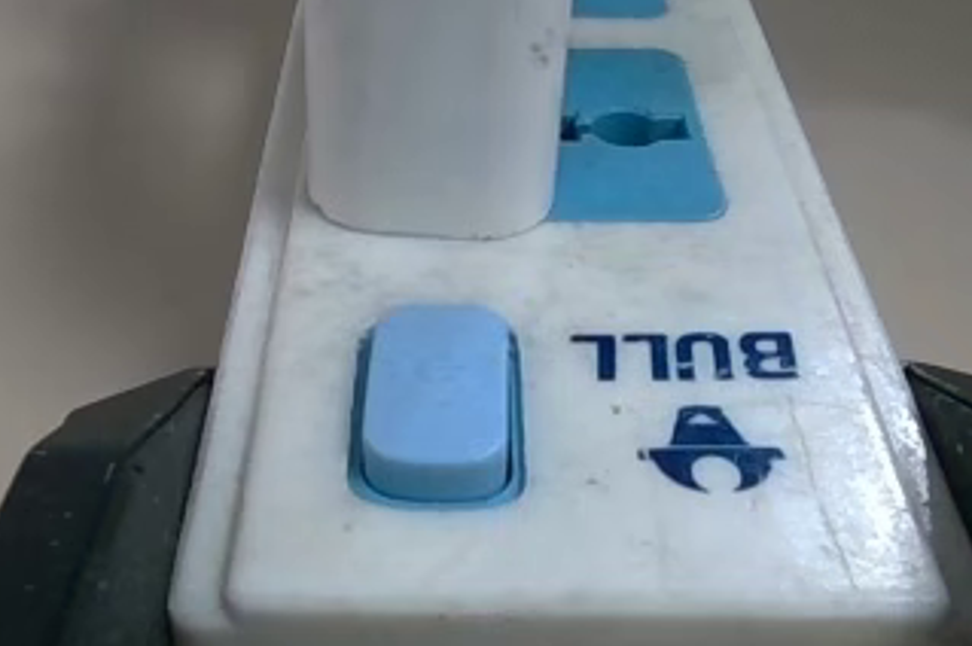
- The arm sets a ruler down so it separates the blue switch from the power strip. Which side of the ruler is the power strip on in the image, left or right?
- Right
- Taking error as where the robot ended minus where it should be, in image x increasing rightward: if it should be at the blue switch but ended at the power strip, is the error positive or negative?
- Positive
